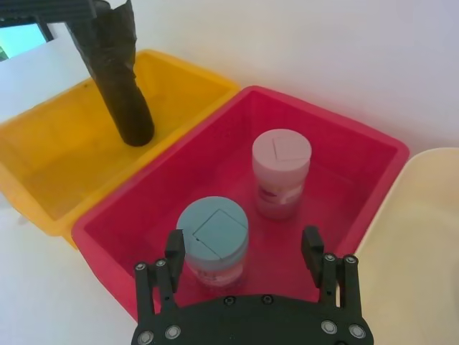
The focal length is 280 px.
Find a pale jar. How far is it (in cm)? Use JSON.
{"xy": [281, 173], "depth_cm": 22.7}
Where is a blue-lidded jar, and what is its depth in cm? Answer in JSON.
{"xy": [213, 233], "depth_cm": 19.0}
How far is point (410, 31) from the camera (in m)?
0.236
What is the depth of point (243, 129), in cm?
33.8
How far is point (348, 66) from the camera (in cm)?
28.6
